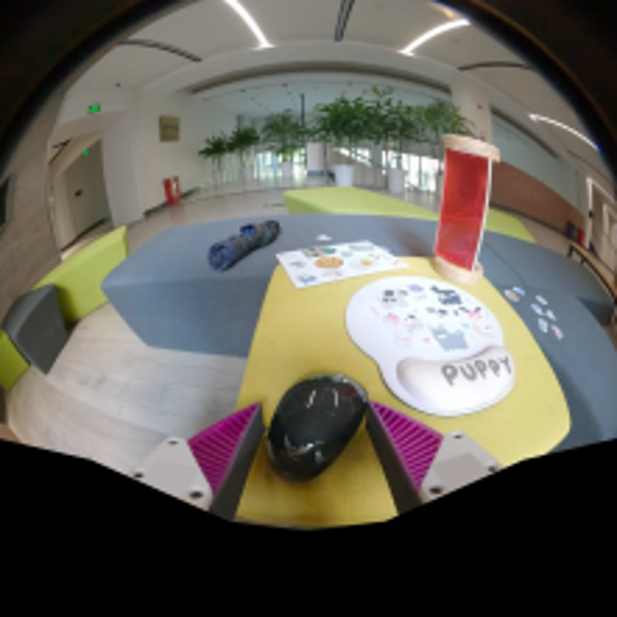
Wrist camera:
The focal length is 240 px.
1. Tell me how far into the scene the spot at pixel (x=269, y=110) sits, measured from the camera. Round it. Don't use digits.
Four hundred eighty centimetres.
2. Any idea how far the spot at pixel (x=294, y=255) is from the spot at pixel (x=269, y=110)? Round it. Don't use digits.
Six hundred eighty-four centimetres.
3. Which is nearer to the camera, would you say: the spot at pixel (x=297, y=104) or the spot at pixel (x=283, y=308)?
The spot at pixel (x=283, y=308).
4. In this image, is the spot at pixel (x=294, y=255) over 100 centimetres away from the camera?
No.
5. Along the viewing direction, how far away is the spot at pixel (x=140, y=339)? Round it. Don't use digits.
Eighty-two centimetres.
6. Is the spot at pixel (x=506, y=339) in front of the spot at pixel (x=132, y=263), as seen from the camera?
Yes.
